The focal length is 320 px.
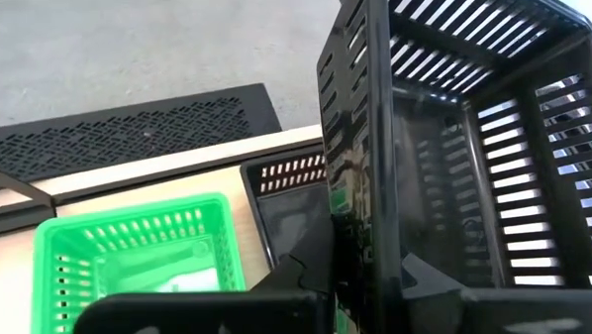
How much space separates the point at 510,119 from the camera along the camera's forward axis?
151 millimetres

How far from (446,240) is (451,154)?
4.3 centimetres

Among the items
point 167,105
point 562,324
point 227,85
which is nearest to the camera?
point 562,324

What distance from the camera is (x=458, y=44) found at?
0.130 meters

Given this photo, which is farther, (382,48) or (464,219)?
(464,219)

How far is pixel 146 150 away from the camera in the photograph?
627 millimetres

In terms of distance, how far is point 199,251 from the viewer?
26.9 centimetres

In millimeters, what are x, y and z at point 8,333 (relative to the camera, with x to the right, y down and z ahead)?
(-225, 131, 256)

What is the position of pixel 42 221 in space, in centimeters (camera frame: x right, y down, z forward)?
(-22.2, 4.8, 28.5)

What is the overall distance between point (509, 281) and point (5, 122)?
153.6 cm

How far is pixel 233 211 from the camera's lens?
28.9cm

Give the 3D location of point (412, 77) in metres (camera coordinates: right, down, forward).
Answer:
(0.054, -0.041, 0.146)

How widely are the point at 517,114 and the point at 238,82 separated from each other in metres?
1.389

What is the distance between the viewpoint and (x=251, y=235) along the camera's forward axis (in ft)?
0.933

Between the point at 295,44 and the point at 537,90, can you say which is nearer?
the point at 537,90

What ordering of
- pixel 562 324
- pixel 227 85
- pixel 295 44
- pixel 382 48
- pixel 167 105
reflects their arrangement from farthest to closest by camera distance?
pixel 295 44 > pixel 227 85 > pixel 167 105 > pixel 382 48 > pixel 562 324

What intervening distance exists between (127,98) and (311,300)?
57.56 inches

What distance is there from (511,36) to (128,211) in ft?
0.768

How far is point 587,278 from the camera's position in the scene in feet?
0.422

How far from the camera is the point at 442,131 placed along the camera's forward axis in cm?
15.7

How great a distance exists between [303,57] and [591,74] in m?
1.543

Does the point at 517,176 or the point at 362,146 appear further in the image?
the point at 517,176

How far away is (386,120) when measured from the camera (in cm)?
6.7
